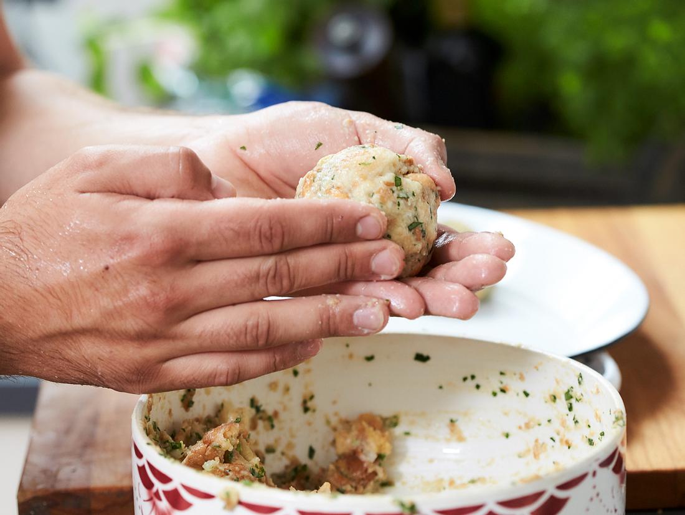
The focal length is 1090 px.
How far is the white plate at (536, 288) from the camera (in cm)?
66.9
